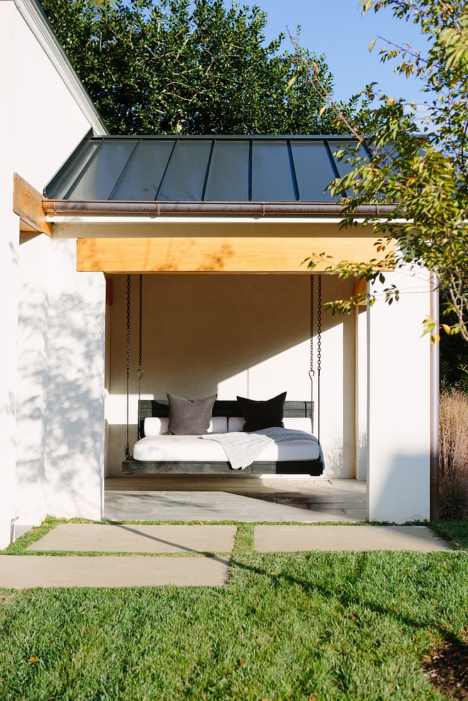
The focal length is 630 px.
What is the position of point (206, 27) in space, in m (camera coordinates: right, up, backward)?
(-0.58, 6.85, -13.38)

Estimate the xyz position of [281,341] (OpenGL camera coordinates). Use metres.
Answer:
(0.62, 0.12, -8.19)

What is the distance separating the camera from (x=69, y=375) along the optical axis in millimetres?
5441

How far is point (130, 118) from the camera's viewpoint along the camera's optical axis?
13641 mm

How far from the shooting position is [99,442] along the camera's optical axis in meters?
5.41

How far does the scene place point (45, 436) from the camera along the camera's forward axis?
17.7 feet

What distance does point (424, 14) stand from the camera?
102 inches

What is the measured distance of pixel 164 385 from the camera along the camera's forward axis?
8211 millimetres

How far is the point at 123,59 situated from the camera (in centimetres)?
1325

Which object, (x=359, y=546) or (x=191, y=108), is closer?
(x=359, y=546)

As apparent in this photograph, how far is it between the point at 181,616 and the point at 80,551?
4.85 ft

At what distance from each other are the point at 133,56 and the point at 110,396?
27.2ft

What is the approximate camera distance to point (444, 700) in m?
2.47

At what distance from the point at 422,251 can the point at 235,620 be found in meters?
1.97

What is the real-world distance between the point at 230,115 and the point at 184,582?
463 inches

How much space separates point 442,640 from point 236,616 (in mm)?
987

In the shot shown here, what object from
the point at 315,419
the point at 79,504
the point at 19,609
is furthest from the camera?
the point at 315,419

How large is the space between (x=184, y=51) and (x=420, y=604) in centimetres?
1254

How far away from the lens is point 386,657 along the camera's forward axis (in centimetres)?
277

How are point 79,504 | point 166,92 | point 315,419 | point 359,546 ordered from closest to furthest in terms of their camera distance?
1. point 359,546
2. point 79,504
3. point 315,419
4. point 166,92

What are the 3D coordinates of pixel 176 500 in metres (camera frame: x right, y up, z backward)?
(-0.59, -1.54, -6.45)

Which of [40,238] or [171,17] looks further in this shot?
[171,17]

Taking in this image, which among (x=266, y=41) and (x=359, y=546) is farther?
(x=266, y=41)
